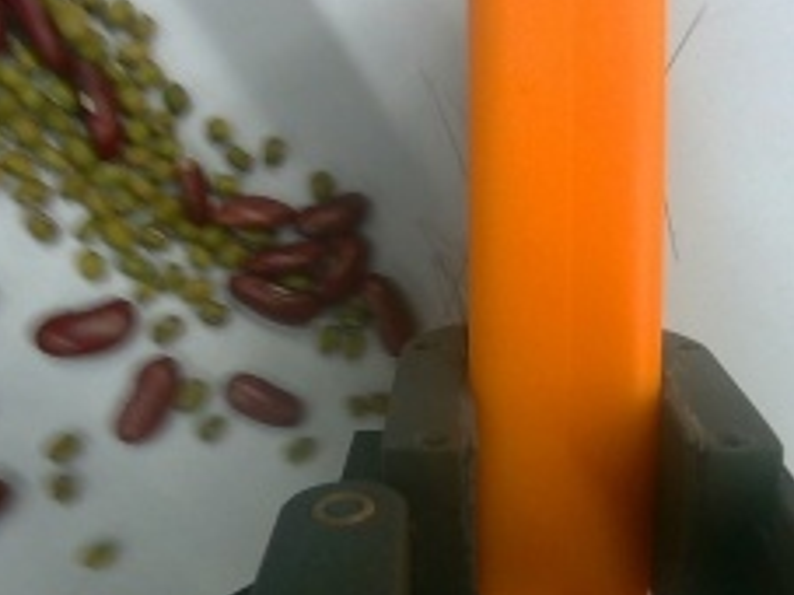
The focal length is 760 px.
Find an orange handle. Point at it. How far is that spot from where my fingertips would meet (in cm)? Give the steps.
Where the fingertips would meet: at (552, 443), depth ≈ 11.2 cm
Orange handle: at (568, 36), depth ≈ 6.9 cm
Ahead = object depth - fingertip depth = 6.9 - 11.2 = -4.3 cm
Right of the fingertips ≈ -0.2 cm
Down from the fingertips ≈ -3.9 cm
Straight-line distance = √(ahead² + right² + down²) = √((-4.3)² + (-0.2)² + (-3.9)²) = 5.8 cm
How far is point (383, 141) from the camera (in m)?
0.141
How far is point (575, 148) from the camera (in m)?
0.071
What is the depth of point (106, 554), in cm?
12.6
